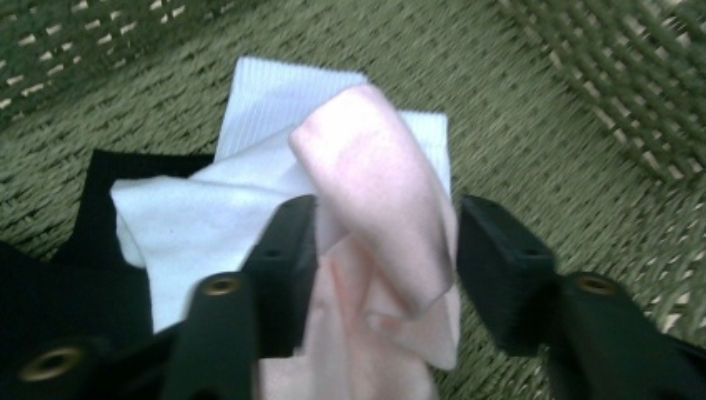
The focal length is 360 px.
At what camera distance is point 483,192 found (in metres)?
0.208

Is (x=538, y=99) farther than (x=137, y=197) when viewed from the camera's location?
Yes

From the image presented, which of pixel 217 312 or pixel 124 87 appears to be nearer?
pixel 217 312

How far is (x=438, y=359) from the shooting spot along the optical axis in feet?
0.313

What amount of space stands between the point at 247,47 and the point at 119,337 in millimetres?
153

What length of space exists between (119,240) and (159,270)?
2.8 centimetres

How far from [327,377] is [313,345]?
1.1cm

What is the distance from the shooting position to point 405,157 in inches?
3.77

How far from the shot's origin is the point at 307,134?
109 mm

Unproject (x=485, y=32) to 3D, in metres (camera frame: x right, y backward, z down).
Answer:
(0.087, -0.236, -0.110)

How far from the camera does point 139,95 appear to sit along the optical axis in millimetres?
181

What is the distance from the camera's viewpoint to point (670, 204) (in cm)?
20.4

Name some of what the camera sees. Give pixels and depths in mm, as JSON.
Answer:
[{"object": "pink sock", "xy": [383, 182], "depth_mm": 93}, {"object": "black cloth", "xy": [100, 192], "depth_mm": 155}, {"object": "white sock", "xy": [275, 92], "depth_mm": 185}]

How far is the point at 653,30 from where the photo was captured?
0.187 meters

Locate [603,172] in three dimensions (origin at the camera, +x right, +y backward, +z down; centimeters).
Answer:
(15.9, -22.7, -1.8)

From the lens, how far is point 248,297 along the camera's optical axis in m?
0.065

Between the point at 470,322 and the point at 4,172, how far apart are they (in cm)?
23.1

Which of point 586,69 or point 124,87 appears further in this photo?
point 586,69
